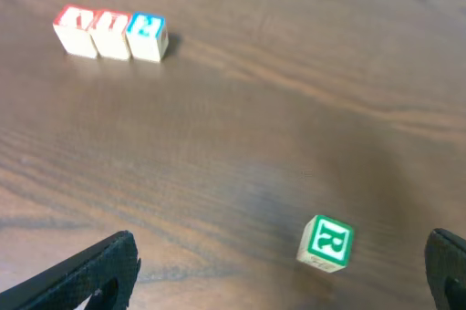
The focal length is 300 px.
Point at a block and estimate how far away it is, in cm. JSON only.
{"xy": [328, 235], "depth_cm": 21.2}
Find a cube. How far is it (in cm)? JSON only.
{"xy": [75, 18], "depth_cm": 26.9}
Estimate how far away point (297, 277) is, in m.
0.223
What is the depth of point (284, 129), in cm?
28.8
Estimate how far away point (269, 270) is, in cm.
22.2
